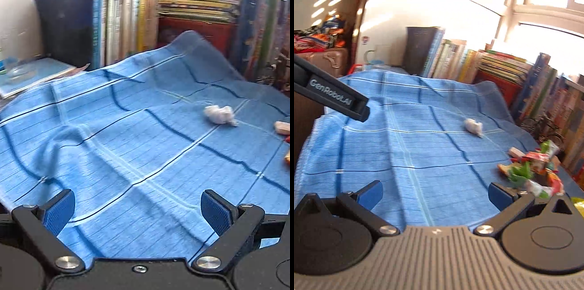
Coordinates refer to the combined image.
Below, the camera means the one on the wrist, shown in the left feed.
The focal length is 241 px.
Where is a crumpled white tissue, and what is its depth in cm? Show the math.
Position in the image: (220, 114)
Opposite edges: (203, 113), (234, 116)
Size in pixels = √((234 − 203)² + (116 − 113)²) = 31 px
Real size ≈ 5.3 cm
Depth = focal length × real size ÷ size in pixels = 241 × 5.3 ÷ 31 = 41.2 cm
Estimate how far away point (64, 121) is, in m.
0.370
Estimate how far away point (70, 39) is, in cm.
50.3
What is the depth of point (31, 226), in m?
0.076
